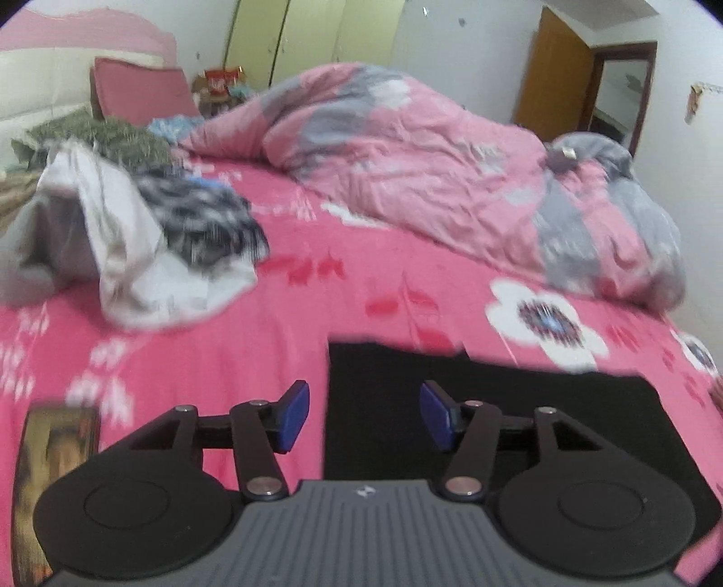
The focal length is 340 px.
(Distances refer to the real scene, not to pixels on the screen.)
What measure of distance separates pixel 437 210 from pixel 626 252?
0.460 meters

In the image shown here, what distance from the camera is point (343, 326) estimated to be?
1.206ft

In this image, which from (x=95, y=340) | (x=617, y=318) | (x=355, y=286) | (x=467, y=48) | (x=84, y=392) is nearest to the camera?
(x=84, y=392)

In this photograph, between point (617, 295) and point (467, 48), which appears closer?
point (617, 295)

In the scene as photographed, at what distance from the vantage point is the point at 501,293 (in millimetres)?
534

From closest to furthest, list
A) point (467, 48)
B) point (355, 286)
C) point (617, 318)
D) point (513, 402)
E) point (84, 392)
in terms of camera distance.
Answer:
point (84, 392) → point (513, 402) → point (355, 286) → point (617, 318) → point (467, 48)

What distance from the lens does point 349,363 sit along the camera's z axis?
0.306m

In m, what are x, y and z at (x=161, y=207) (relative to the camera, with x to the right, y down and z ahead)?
(-0.251, -0.127, 0.352)

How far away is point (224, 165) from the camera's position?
33.59 inches

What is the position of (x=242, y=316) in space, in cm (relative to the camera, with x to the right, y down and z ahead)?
(-12.8, 0.8, 34.1)

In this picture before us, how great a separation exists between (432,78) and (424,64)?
5.06 inches

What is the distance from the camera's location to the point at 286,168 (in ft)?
2.808

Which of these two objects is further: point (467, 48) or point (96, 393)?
point (467, 48)

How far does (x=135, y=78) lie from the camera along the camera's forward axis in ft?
2.452

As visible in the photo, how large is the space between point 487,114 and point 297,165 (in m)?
1.998

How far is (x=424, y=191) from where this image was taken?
69.1cm

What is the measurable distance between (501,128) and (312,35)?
1.495m

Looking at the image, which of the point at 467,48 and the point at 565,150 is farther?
the point at 467,48

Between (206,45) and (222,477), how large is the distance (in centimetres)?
215.8

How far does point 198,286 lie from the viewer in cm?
34.2

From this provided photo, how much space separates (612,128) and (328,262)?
316.5 cm

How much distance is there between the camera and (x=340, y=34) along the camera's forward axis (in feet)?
5.105

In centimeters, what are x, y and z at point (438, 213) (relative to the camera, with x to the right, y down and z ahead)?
(15.3, -19.3, 65.5)
